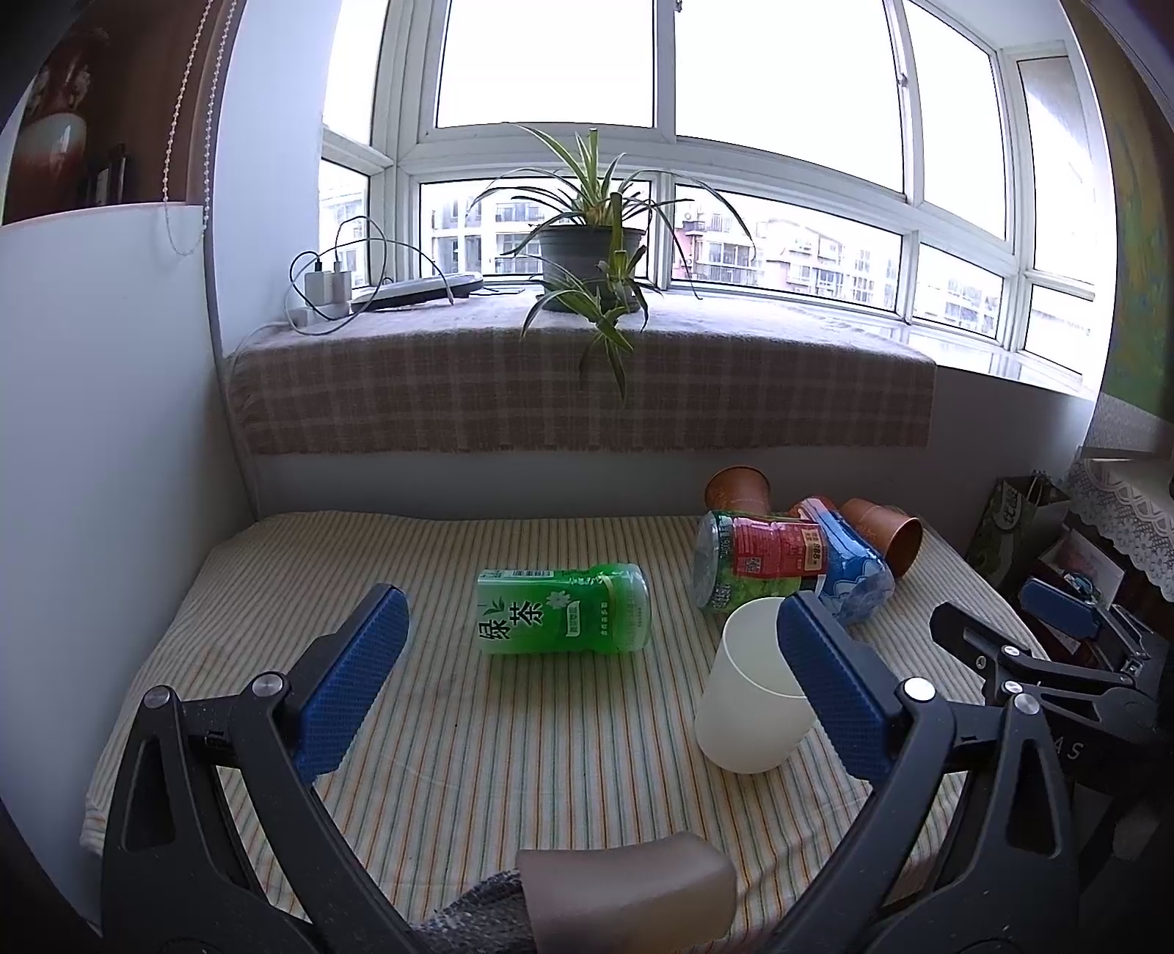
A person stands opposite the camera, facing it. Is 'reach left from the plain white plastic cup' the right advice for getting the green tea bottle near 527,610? no
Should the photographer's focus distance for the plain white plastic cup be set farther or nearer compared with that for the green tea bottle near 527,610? nearer
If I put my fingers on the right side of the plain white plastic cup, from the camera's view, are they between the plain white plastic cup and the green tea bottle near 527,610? no
